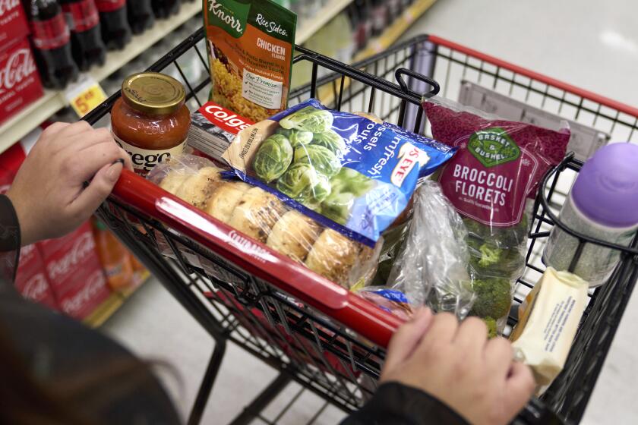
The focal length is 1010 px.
Q1. Is pixel column 451, row 348 nearer to the camera than the gold jar lid seen at column 153, row 93, or the other way round?
A1. Pixel column 451, row 348.

Q2. Give the 3D distance separating the jar of pasta sauce seen at column 150, row 119 and the gold jar lid seen at column 153, row 93. A rough figure will do. Write numbers in words.
A2. Three centimetres.

Q3. the depth at the jar of pasta sauce? A rough figure will do. Write numbers in words.
A3. One hundred nine centimetres.

Q4. How far would I have to move to get from pixel column 288, row 219 to pixel column 455, row 182 in a straight line? A rough figure will do. Write numbers in words.
A4. Twenty-one centimetres.

Q5. how far away is pixel column 288, row 219 from the camera in this shot
A rough figure will do. Write numbers in words.
A5. One hundred three centimetres.

Q6. Compute the depth of pixel column 247, row 105 in camera coordinates. A rough figure will do. Write numbers in words.
A6. One hundred eighteen centimetres.

Q7. What's the z-distance of pixel column 455, row 182 from the camera? A rough figure will do. Write numbers in words.
A7. One hundred twelve centimetres.

